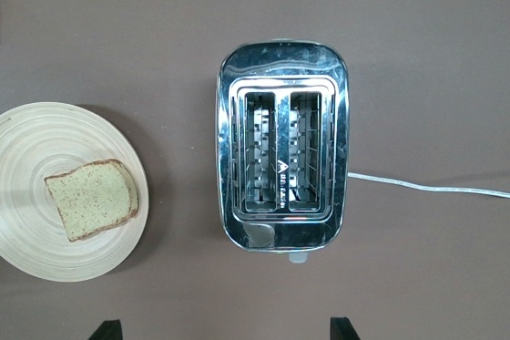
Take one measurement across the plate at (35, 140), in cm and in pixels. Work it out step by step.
Physical span: about 29.7 cm
Edge pixels: (57, 103), (57, 280)
Span in the image = 280 - 103 = 177 px
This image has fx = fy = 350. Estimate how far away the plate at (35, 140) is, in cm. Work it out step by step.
Distance = focal length * physical span / span in the image = 350 * 29.7 / 177 = 58.7 cm
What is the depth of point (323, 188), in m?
0.42
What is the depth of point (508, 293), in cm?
62.0
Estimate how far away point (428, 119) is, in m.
0.57
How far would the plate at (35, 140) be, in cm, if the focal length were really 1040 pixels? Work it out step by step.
Distance = focal length * physical span / span in the image = 1040 * 29.7 / 177 = 174.5 cm
